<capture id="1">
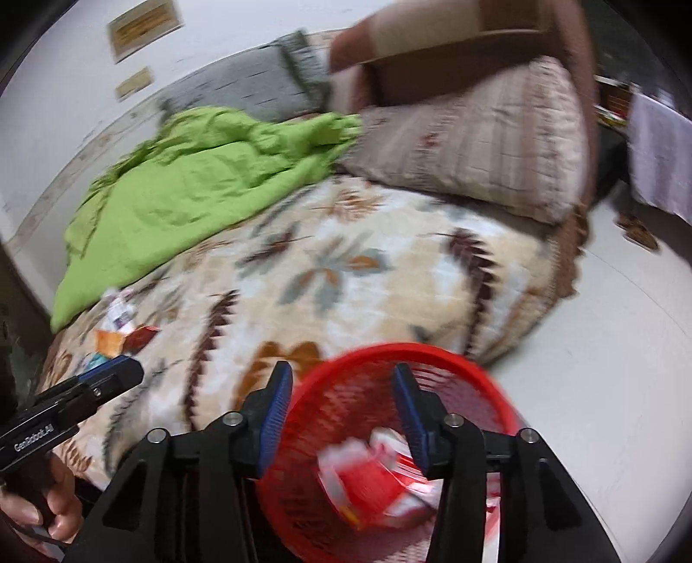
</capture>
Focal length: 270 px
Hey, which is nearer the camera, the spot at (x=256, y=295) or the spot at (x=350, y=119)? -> The spot at (x=256, y=295) is closer.
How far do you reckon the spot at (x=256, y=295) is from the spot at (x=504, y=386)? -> I get 61.6 cm.
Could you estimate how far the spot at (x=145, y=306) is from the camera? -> The depth is 48.3 cm.
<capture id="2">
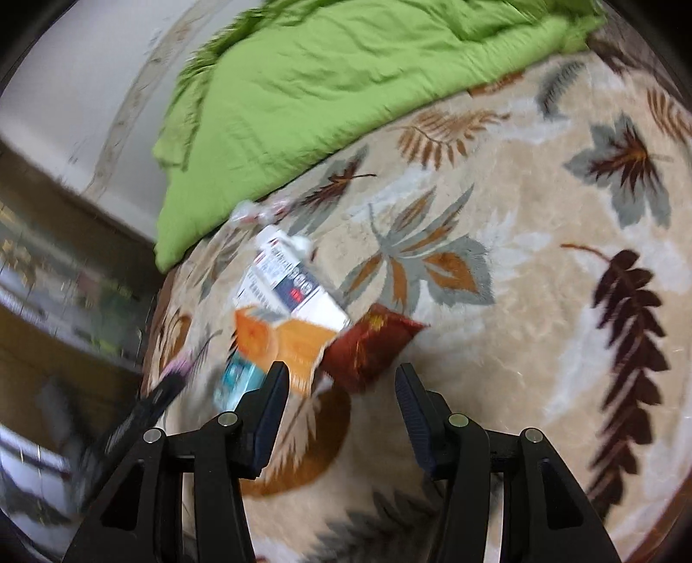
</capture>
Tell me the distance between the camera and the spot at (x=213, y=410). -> Depth: 28.3 cm.
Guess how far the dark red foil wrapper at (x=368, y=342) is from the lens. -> That's 17.3 cm.
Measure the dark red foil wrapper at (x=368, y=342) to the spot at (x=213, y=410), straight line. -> Close to 23.5 cm.
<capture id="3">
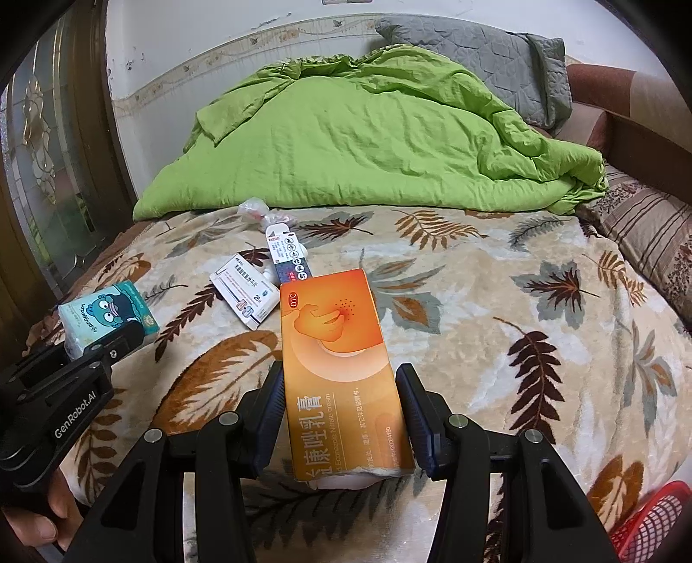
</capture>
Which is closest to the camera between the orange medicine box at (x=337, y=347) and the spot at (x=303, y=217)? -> It's the orange medicine box at (x=337, y=347).
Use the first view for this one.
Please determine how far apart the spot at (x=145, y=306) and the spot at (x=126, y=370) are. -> Roughly 46.8 cm.
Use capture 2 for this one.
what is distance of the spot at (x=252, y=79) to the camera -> Roughly 38.3 cm.
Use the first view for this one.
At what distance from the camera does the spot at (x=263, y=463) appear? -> The depth is 6.7 cm.
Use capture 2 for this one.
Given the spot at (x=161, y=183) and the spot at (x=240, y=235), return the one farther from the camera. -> The spot at (x=161, y=183) is farther.
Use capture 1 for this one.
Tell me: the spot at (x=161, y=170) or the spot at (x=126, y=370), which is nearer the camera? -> Closer: the spot at (x=126, y=370)
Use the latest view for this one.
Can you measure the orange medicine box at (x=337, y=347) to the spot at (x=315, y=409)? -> The distance is about 2.9 cm.
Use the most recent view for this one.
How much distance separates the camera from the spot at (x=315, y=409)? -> 9.8 cm, roughly.
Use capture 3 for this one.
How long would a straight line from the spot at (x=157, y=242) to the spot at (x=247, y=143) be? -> 30.7 cm or so.
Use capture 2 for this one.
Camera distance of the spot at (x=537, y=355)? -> I'd estimate 12.2 cm.
